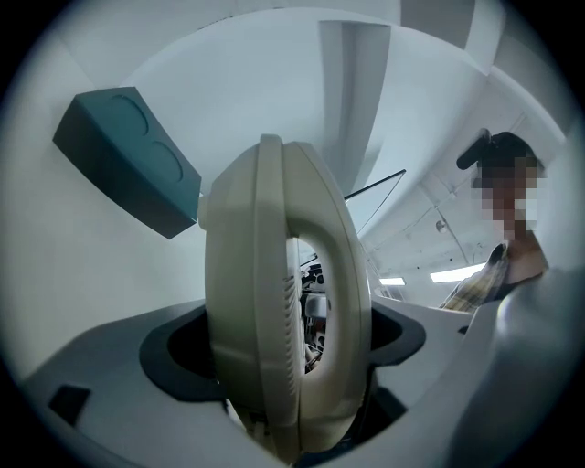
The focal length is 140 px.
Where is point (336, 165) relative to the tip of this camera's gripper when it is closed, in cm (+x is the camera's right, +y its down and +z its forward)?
(28.1, -48.4, 72.6)

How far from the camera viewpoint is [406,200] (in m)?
2.14

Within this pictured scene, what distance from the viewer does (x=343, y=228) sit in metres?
0.07

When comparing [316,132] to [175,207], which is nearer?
[175,207]

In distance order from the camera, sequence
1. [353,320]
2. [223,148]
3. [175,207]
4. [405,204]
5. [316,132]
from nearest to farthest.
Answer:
[353,320], [175,207], [223,148], [316,132], [405,204]

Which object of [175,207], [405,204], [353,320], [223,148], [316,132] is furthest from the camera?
[405,204]

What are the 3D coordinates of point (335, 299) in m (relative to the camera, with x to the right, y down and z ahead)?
(0.022, 0.035, 0.065)

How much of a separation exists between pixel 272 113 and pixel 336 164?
1.786ft

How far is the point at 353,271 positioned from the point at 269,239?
4.3cm

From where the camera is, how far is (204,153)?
436 millimetres

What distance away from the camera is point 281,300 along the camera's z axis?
0.183ft

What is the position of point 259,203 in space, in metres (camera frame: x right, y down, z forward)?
(-0.017, -0.014, 0.068)

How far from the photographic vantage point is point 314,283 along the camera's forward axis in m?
0.24

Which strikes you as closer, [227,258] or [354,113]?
[227,258]

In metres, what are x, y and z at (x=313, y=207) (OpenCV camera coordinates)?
(0.010, -0.012, 0.070)

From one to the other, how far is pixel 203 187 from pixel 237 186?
0.65 meters

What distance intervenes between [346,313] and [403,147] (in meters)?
1.16

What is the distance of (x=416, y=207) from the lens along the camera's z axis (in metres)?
1.98

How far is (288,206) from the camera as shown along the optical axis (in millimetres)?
71

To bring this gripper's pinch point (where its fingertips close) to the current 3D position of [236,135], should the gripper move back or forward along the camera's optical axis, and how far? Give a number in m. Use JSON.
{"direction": "forward", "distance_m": 0.333}

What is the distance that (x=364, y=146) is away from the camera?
0.57m

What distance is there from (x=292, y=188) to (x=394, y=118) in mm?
803

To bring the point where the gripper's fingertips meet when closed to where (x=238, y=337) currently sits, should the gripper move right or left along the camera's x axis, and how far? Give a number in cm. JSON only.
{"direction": "left", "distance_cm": 3.5}

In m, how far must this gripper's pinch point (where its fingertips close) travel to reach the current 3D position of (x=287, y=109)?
0.62

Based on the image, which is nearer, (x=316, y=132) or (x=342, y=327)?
(x=342, y=327)

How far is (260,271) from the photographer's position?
0.198ft

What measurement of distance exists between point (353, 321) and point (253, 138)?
62.8 cm
